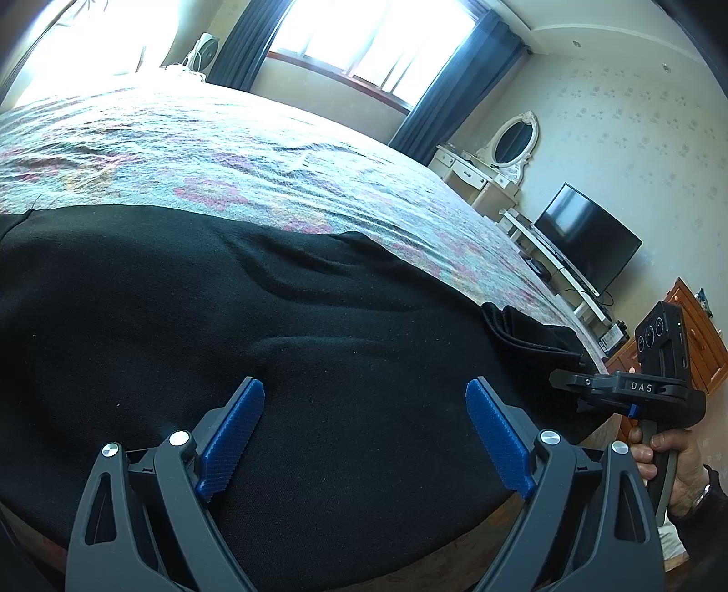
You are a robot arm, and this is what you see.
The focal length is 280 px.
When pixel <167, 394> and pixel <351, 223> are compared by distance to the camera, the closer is pixel <167, 394>.
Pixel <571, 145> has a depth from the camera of 179.4 centimeters.
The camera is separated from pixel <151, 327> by 9.7 centimeters.
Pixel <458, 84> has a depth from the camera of 237.6 centimeters.
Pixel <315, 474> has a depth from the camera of 9.4 centimeters.
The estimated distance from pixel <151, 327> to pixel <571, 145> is 310.3 centimeters.
